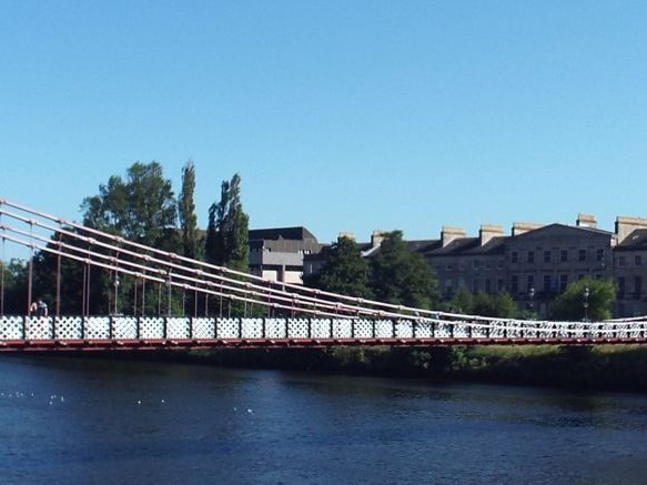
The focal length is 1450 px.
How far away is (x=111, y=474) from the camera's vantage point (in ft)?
123

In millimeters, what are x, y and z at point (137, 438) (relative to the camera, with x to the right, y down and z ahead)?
(-6000, 6411, 46968)

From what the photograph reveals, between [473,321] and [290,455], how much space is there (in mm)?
12496

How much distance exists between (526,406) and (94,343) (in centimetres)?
3037

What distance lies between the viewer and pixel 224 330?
142ft

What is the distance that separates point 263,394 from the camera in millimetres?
68374

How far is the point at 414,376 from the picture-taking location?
80.7m

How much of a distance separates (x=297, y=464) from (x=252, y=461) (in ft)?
4.42

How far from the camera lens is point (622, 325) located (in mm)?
63129

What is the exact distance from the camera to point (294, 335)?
44.6 m

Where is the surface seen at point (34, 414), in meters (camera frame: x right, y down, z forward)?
(-11.05, 6.71, 55.22)

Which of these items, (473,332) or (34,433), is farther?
(473,332)

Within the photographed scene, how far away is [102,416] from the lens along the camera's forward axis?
54.8m

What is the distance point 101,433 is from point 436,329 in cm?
1560

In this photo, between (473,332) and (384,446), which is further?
(473,332)

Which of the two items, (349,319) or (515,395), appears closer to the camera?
(349,319)

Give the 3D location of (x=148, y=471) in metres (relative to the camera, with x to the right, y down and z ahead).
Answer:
(-4.66, 6.16, 38.84)

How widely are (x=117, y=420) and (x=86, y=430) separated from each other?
4178 mm

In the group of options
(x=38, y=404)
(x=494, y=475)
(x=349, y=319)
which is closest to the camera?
(x=494, y=475)

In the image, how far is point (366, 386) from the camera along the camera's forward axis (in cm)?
7349

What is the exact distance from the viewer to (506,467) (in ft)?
141

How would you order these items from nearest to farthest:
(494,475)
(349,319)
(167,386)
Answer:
1. (494,475)
2. (349,319)
3. (167,386)

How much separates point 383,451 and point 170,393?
80.5 ft
